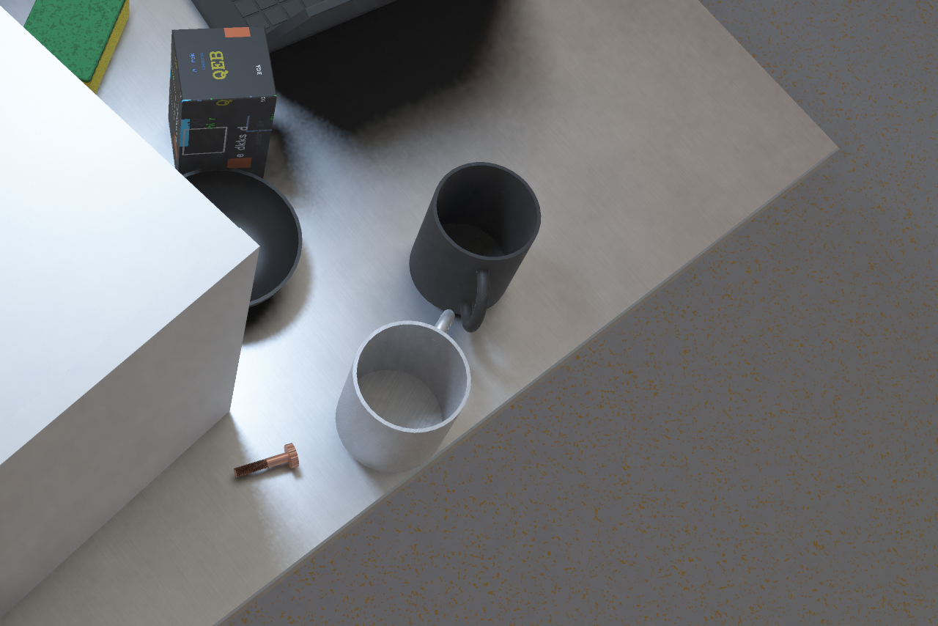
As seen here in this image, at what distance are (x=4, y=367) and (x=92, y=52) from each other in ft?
1.500

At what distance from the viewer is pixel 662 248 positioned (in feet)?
4.065

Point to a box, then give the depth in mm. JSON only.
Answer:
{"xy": [220, 99], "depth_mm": 1051}

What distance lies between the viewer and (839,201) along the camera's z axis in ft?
8.032

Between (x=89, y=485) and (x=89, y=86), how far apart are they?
0.385 meters

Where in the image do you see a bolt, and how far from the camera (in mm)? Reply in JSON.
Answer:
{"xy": [270, 462], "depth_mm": 1065}

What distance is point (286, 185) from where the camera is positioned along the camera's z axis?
3.878 feet

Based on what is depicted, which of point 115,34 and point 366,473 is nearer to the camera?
point 366,473

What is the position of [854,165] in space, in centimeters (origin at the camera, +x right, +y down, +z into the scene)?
(69.7, -26.7, 248.9)

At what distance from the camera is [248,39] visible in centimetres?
107.8

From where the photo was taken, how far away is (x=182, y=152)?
3.642ft

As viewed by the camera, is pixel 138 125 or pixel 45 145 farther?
pixel 138 125

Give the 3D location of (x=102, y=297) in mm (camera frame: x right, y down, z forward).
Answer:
(-212, -9, 796)

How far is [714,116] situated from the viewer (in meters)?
1.313

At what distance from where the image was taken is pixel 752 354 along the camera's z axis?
2280 millimetres

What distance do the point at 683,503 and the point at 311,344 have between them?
1149 millimetres

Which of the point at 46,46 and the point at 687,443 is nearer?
the point at 46,46

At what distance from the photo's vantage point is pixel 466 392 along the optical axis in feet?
3.385

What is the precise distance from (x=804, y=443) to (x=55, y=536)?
153.4 centimetres
